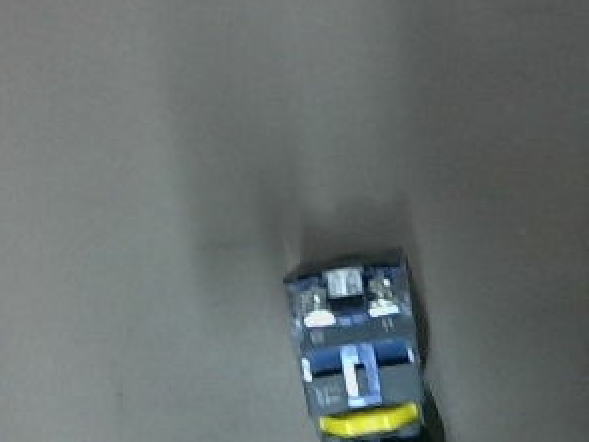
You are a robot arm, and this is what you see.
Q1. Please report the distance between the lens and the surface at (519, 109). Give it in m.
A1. 0.248 metres

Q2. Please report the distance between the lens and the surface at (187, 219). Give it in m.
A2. 0.261 metres

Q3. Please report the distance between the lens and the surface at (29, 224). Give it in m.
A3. 0.266 metres

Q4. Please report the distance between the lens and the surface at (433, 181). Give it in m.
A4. 0.252 metres

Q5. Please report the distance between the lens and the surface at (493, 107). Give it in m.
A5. 0.249 metres

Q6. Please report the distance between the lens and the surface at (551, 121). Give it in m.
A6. 0.247 metres

